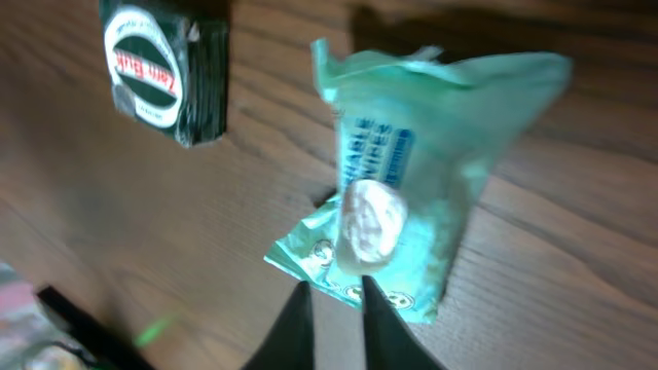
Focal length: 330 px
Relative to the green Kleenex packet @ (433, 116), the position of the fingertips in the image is lower.
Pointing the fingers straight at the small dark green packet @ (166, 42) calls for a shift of 3 inches to the left and 3 inches up.
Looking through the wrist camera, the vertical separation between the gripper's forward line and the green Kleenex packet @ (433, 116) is 2 inches up.
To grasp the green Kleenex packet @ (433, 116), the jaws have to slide right.
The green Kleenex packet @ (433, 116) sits 4 inches from the camera.
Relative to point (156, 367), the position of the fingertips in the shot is higher.
